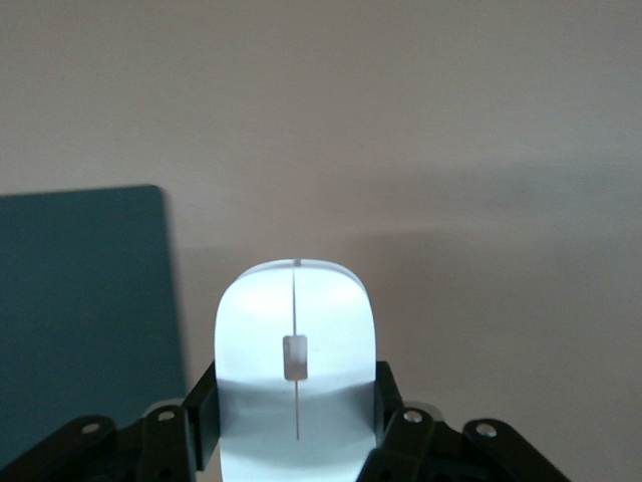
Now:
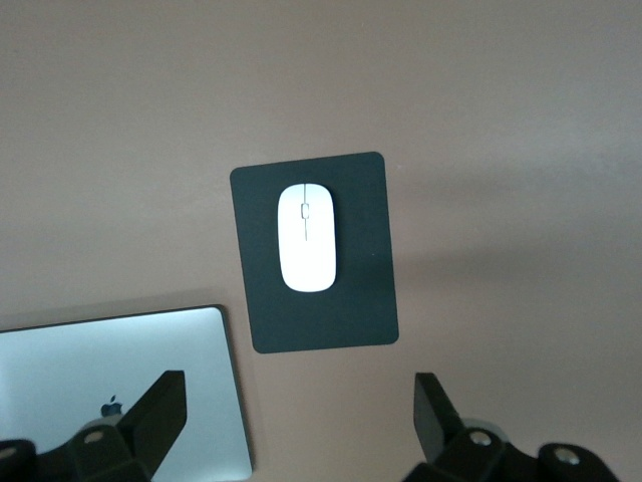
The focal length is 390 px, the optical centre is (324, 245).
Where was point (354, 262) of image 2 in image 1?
[123, 340]
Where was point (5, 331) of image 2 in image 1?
out of view
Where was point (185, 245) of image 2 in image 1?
out of view
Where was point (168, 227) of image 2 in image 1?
out of view
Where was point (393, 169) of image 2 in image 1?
[177, 204]
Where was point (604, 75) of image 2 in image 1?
[483, 78]
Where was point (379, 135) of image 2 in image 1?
[154, 152]
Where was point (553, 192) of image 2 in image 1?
[413, 246]
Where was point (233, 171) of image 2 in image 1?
out of view
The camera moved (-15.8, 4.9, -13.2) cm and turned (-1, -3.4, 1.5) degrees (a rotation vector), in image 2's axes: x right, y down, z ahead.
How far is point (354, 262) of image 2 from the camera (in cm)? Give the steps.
Same point in image 1: (123, 340)
Lens distortion: small
Without the rotation = (123, 340) rotated by (1, 3.4, -1.5) degrees = (155, 335)
Parallax in x = 155 - 354 = -199 px
Pixels from centre = 155 - 324 = -169 px
Depth = (focal length · move right - pixels from centre · move ahead) / parallax = (390 · (-15.8) - (-169) · (-13.2)) / (-199) = (-6162 - 2230.8) / (-199) = -8392.8 / (-199) = 42.2 cm
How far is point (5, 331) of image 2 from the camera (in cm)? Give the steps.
Same point in image 1: out of view, so can't triangulate
Depth ≈ 45.2 cm
